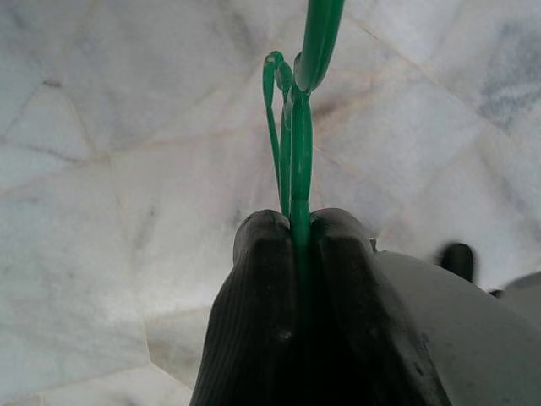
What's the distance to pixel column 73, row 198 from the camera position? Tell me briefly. Approximately 0.626 m.
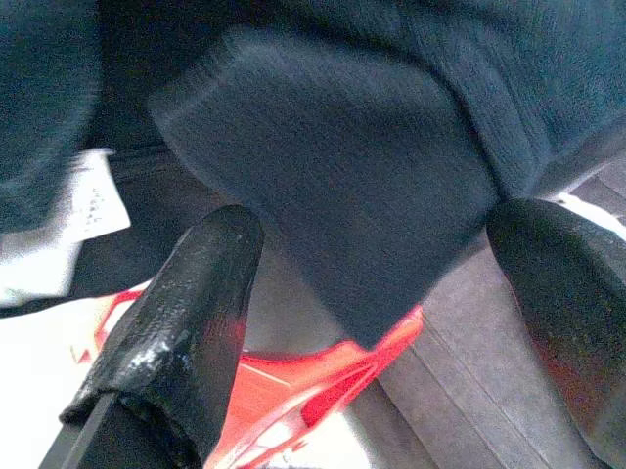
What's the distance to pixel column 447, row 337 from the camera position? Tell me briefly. Approximately 0.529 m.
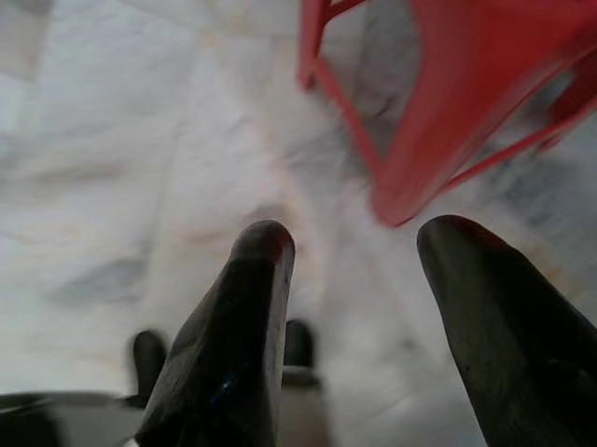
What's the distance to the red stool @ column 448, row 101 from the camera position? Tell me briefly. Approximately 0.287 m.
